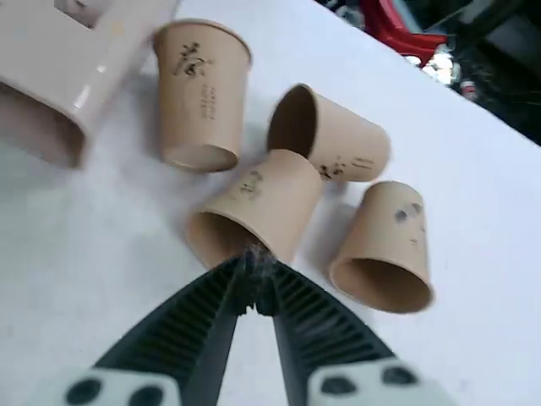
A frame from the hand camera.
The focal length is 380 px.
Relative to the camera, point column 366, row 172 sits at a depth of 30.9 centimetres.
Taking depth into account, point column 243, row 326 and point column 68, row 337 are 10.7 centimetres apart.
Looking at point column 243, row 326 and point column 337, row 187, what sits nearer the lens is point column 243, row 326.
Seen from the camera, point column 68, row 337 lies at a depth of 22.1 centimetres.
